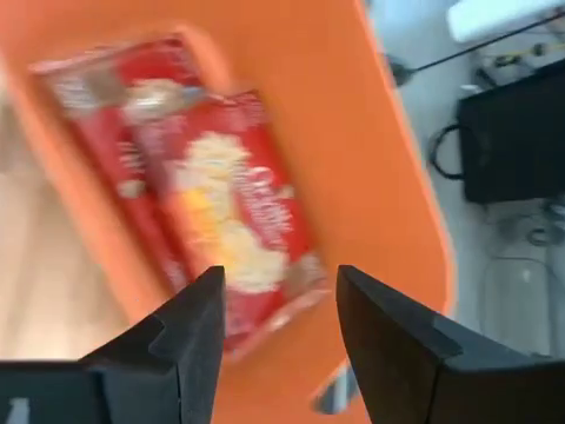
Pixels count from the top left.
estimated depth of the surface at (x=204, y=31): 274 millimeters
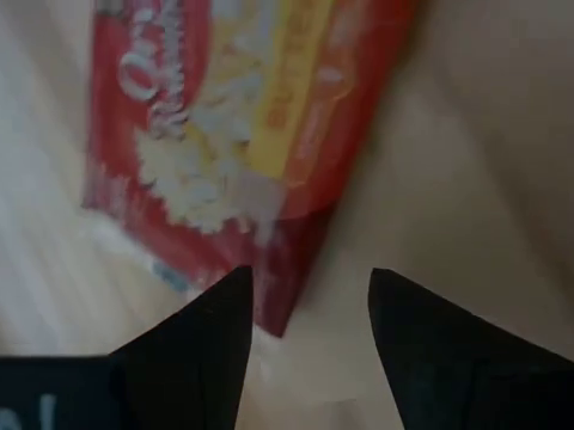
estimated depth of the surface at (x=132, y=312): 181 millimeters
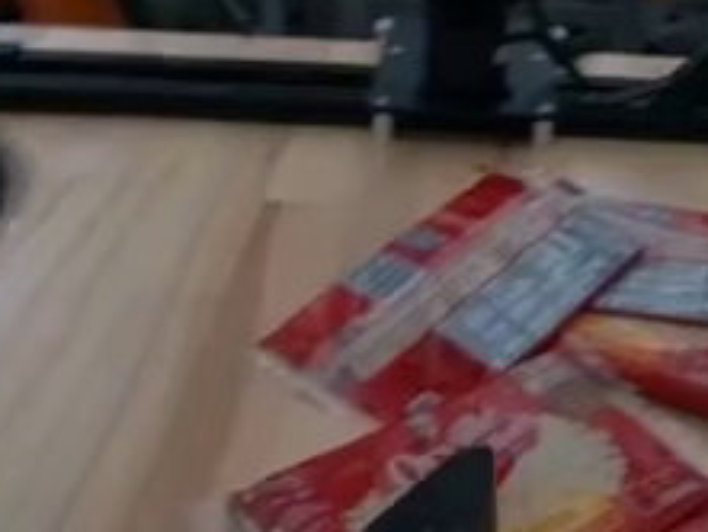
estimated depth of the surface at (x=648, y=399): 441 millimeters
